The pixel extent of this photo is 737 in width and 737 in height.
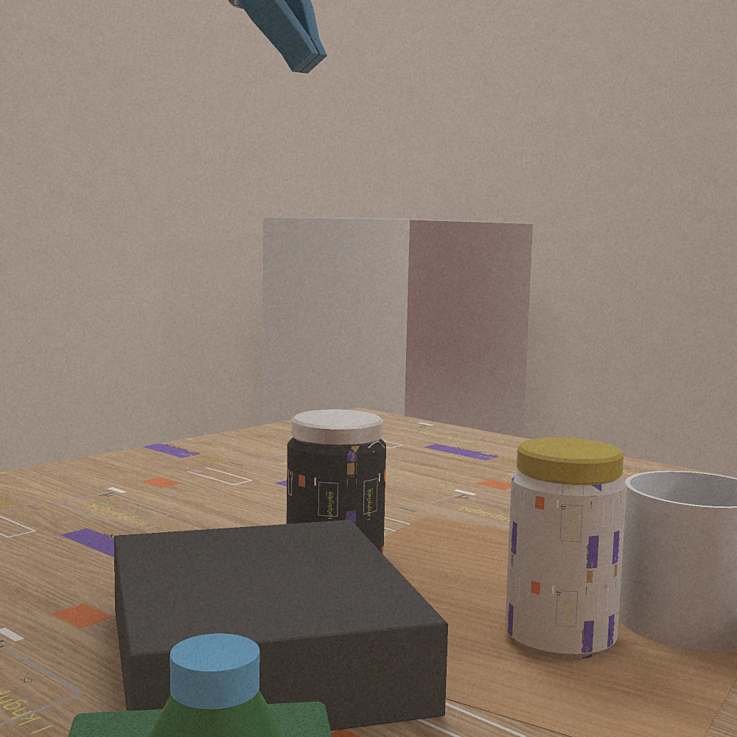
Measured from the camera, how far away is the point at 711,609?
58.3 cm

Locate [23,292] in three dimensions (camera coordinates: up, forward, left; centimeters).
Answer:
(23.4, 300.1, 105.8)

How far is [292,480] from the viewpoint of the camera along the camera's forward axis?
71.0 cm

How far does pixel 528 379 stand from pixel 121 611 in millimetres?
2705

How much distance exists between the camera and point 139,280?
118.90 inches

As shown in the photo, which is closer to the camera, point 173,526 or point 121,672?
point 121,672

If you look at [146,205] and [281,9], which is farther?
[146,205]

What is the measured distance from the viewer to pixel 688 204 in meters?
3.105

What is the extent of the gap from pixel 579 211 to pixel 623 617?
8.517 ft

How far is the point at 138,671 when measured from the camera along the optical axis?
45.0 centimetres

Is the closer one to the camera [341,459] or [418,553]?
[341,459]

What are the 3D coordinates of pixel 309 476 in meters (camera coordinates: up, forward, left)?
(-0.077, 0.698, 0.042)

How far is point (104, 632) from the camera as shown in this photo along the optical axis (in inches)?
23.39

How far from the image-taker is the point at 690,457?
322.6cm

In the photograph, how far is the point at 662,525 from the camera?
58.8 cm

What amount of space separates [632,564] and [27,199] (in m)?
2.714

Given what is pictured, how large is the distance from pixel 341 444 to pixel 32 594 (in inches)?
9.08
